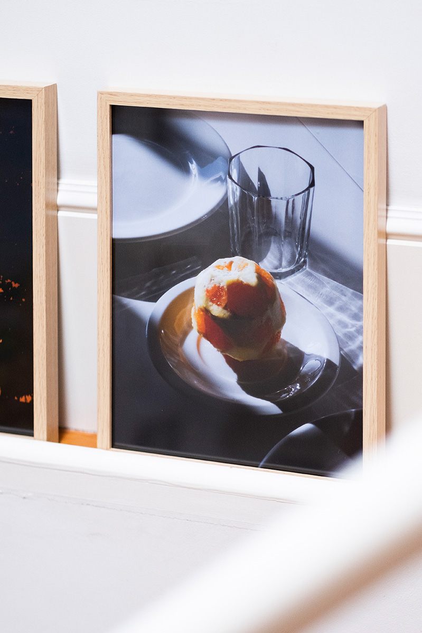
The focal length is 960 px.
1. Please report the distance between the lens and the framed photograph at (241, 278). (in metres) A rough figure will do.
Approximately 1.09 m.
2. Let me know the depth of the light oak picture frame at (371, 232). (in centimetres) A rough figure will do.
Maybe 104 cm.
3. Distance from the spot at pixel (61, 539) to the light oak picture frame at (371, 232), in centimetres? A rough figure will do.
About 55 cm.
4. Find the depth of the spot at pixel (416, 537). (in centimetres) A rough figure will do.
84 cm, roughly.
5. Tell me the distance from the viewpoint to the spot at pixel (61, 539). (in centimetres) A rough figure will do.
Looks like 121 cm.
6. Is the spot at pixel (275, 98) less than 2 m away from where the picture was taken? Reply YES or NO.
YES
